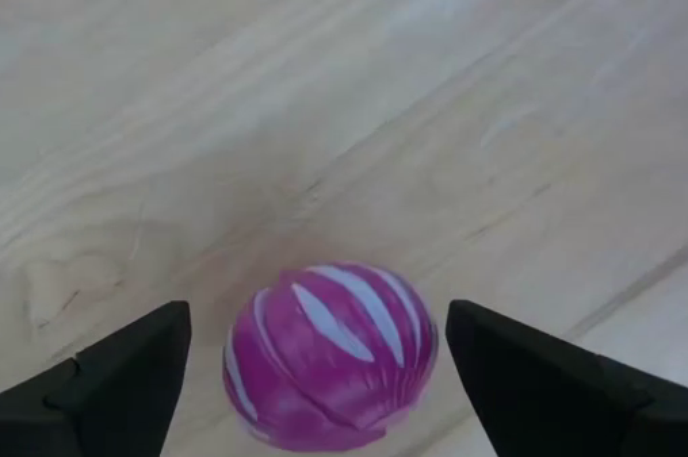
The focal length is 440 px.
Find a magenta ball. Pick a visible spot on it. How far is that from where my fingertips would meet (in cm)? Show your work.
Where the fingertips would meet: pixel (323, 323), depth ≈ 11.0 cm
Magenta ball: pixel (329, 354), depth ≈ 8.9 cm
Ahead = object depth - fingertip depth = 8.9 - 11.0 = -2.1 cm
Right of the fingertips ≈ -0.1 cm
Down from the fingertips ≈ 0.3 cm
Distance = √(ahead² + right² + down²) = √((-2.1)² + (-0.1)² + 0.3²) = 2.1 cm
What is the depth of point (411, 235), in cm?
13.7
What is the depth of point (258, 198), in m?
0.13
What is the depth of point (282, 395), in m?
0.09
